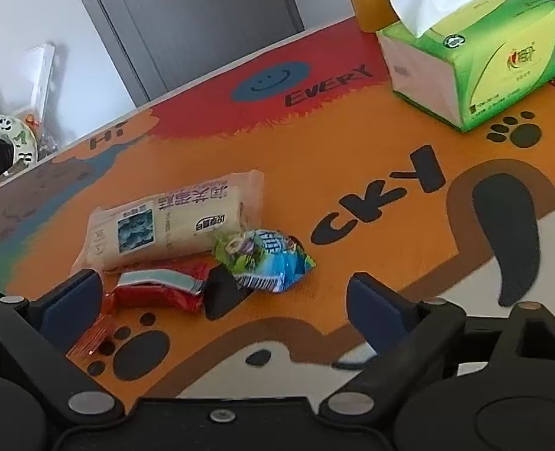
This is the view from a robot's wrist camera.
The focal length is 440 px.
Input: distance from the green tissue box @ (x=482, y=59) to the spot at pixel (x=219, y=245)?
Output: 20.1 centimeters.
Input: If you measured from the camera, would the spot at pixel (x=139, y=331) or the spot at pixel (x=9, y=119) be closer?
Output: The spot at pixel (x=139, y=331).
Input: Of the green tissue box @ (x=482, y=59) and the spot at pixel (x=155, y=149), which has the smaller depth?
Output: The green tissue box @ (x=482, y=59).
Input: Pick the nearer of the spot at pixel (x=64, y=99) and the spot at pixel (x=219, y=245).
Output: The spot at pixel (x=219, y=245).
Input: Find out if the spot at pixel (x=425, y=333) is farther than 5 centimeters from the camera
Output: Yes.
Input: If I'm looking through this camera, how far away is the spot at pixel (x=127, y=263)?
Output: 27.3 centimeters.
